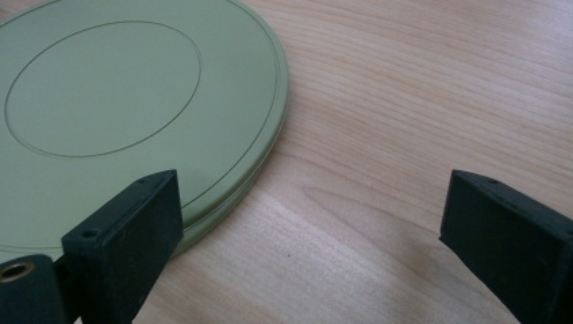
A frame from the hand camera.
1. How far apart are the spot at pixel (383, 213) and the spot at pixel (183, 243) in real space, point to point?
Approx. 0.076 meters.
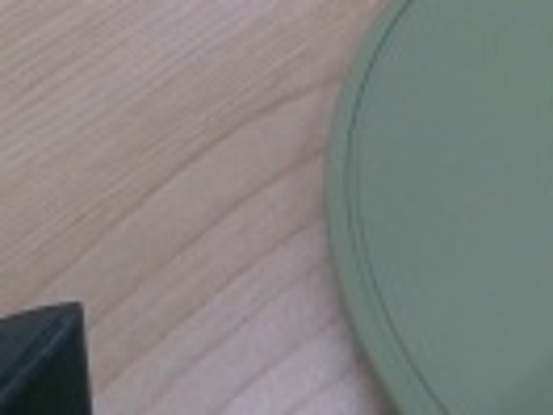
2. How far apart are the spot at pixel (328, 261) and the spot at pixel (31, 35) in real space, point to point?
Approx. 0.081 meters.
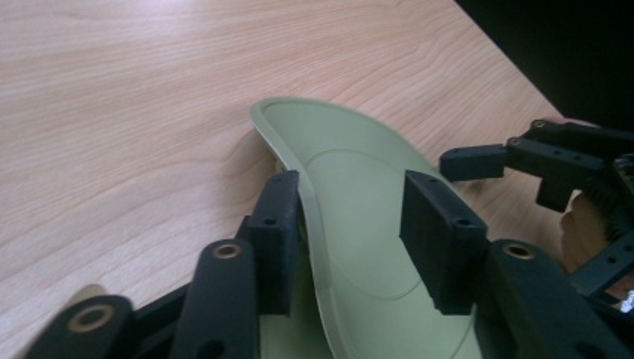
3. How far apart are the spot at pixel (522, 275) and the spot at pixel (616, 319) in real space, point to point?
Approx. 0.021 meters.
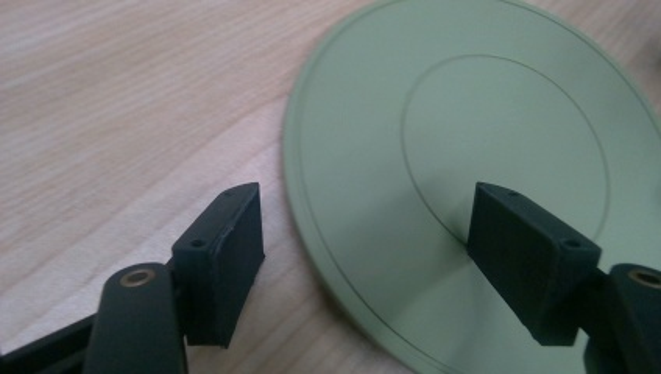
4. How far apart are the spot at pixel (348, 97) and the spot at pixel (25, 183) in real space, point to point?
Approx. 0.097 meters.
